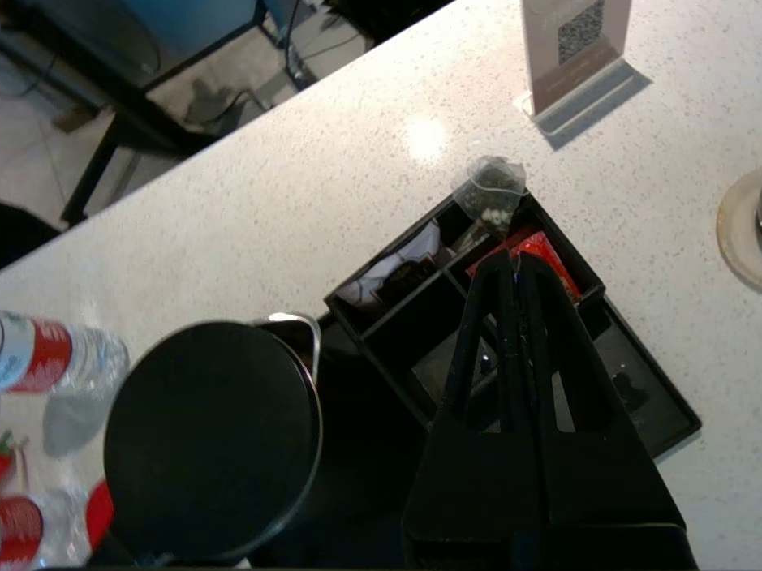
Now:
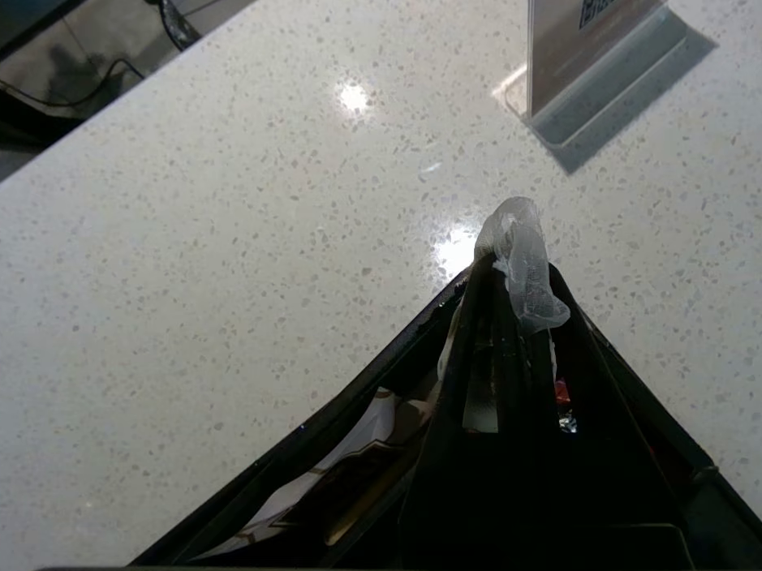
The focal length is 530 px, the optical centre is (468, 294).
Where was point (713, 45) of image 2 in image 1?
[650, 82]
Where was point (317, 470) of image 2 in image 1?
[398, 257]
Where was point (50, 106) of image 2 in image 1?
[187, 123]
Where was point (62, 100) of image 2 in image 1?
[195, 120]
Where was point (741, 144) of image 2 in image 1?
[660, 139]
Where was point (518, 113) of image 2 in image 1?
[528, 114]
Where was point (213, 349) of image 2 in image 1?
[335, 238]
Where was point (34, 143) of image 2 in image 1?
[174, 148]
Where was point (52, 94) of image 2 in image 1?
[189, 114]
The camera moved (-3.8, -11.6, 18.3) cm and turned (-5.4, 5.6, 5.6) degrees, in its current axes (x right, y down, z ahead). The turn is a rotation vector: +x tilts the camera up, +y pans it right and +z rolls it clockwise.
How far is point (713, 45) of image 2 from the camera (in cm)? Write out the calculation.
Match in image 1: (650, 82)
Lens distortion: small
Corrected for the turn = (650, 82) rotated by (5.4, -5.6, -5.6) degrees = (576, 14)
Parallax in x = 576 − 713 = -137 px
Pixels from centre = 576 − 468 = 108 px
Depth = (focal length × move right − pixels from centre × move ahead) / parallax = (530 × (-3.8) − 108 × 18.3) / (-137) = (-2014 − 1976.4) / (-137) = -3990.4 / (-137) = 29.1 cm
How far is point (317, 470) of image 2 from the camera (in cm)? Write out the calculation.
Match in image 1: (398, 257)
Lens distortion: small
Corrected for the turn = (398, 257) rotated by (5.4, -5.6, -5.6) degrees = (338, 215)
Parallax in y = 215 − 470 = -255 px
Pixels from centre = 215 − 294 = -79 px
Depth = (focal length × move down − pixels from centre × move ahead) / parallax = (530 × (-11.6) − (-79) × 18.3) / (-255) = (-6148 − (-1445.7)) / (-255) = -4702.3 / (-255) = 18.4 cm
